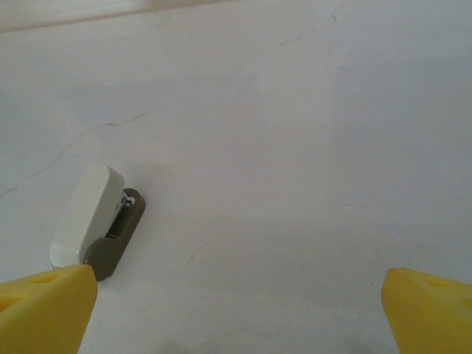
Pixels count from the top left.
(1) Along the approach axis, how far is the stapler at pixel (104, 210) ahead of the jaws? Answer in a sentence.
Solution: To be level with the stapler at pixel (104, 210), the gripper must still advance 73 mm.
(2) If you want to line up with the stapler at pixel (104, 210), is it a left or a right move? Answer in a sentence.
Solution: The lateral correction needed for the stapler at pixel (104, 210) is to the left.
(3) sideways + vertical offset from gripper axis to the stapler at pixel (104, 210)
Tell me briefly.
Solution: Move 79 mm to the left and 22 mm down.
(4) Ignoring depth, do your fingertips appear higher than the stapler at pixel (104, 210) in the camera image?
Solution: No.
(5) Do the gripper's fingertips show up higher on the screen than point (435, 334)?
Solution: Yes.
